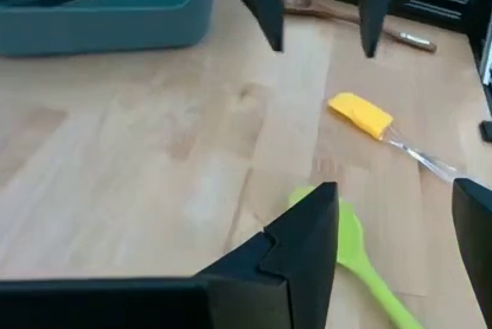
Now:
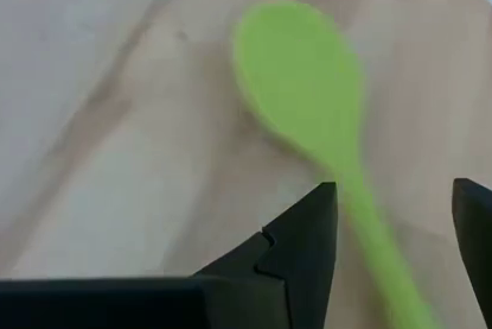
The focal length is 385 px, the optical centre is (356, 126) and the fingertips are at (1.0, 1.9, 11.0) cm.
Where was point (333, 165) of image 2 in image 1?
[357, 269]
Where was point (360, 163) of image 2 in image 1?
[369, 264]
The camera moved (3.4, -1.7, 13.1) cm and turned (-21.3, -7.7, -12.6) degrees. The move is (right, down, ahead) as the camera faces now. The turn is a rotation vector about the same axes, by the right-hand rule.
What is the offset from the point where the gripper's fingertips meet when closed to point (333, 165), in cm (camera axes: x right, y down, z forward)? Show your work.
Match in image 1: (357, 269)
Lens distortion: small
Without the rotation = (357, 269) rotated by (21.3, 7.7, 12.6) degrees = (393, 124)
Disparity in x = 393 - 333 = 60 px
Pixels from centre = 393 - 356 = 37 px
Depth = (focal length · move right - pixels from centre · move ahead) / disparity = (385 · 3.4 - 37 · 13.1) / 60 = (1309 - 484.7) / 60 = 824.3 / 60 = 13.7 cm
Right of the camera = (x - centre x) · depth / focal length = (333 - 356) · 13.7 / 385 = -0.8 cm
Down from the camera = (y - centre y) · depth / focal length = (165 - 126) · 13.7 / 385 = 1.4 cm
Offset = (right, down, depth) - fingertips = (-0.8, 1.4, 13.7) - (1.0, 1.9, 11.0) = (-1.8, -0.5, 2.7) cm
Between the fingers? no
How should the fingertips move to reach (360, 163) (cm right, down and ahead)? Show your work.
Match in image 1: (369, 264)
Lens distortion: small
Without the rotation = (369, 264) rotated by (21.3, 7.7, 12.6) degrees = (405, 122)
Disparity in x = 405 - 360 = 45 px
Pixels from centre = 405 - 356 = 49 px
Depth = (focal length · move right - pixels from centre · move ahead) / disparity = (385 · 3.4 - 49 · 13.1) / 45 = (1309 - 641.9) / 45 = 667.1 / 45 = 14.8 cm
Right of the camera = (x - centre x) · depth / focal length = (360 - 356) · 14.8 / 385 = 0.2 cm
Down from the camera = (y - centre y) · depth / focal length = (163 - 126) · 14.8 / 385 = 1.4 cm
Offset = (right, down, depth) - fingertips = (0.2, 1.4, 14.8) - (1.0, 1.9, 11.0) = (-0.8, -0.5, 3.8) cm
Between the fingers? no
